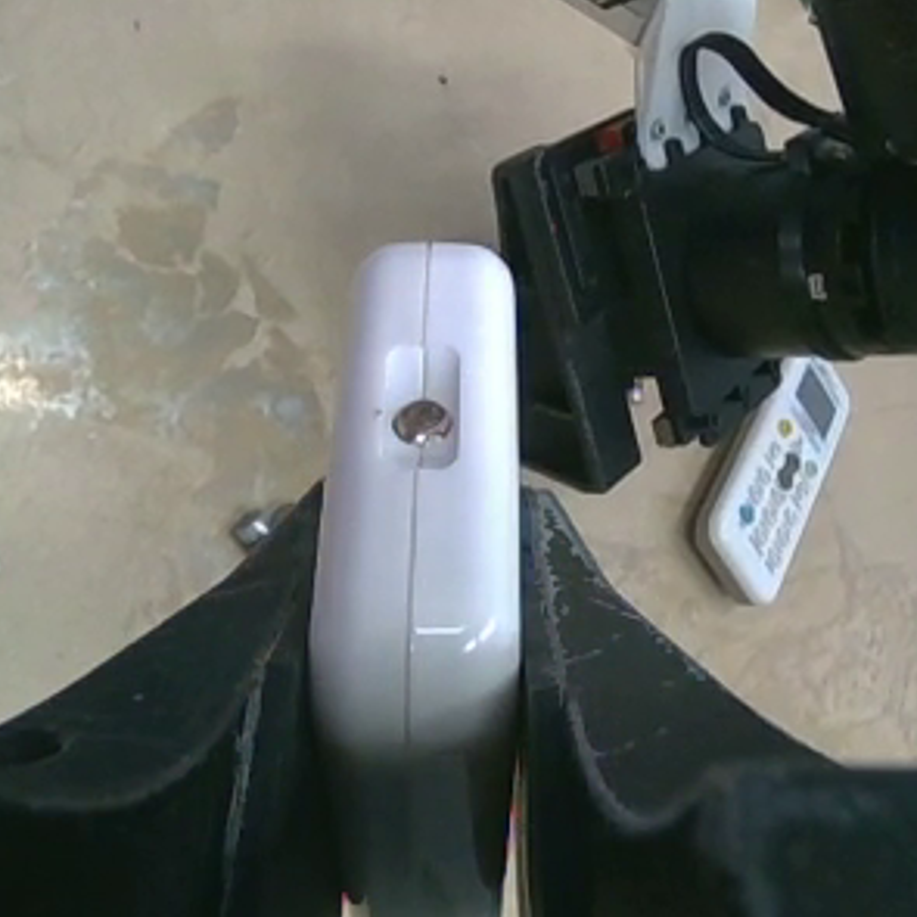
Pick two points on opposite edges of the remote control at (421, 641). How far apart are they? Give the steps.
True span ≈ 1.7 cm
Edge pixels: (309, 641), (520, 641)
Span in pixels = 520 - 309 = 211 px
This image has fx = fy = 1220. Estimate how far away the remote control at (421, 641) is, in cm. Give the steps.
Distance from the camera = focal length * true span / span in pixels = 1220 * 1.7 / 211 = 9.8 cm
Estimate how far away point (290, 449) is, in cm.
36.5
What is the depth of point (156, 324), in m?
0.34
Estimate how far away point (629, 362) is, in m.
0.35
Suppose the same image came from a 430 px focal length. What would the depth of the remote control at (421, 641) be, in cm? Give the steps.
Distance from the camera = focal length * true span / span in pixels = 430 * 1.7 / 211 = 3.5 cm
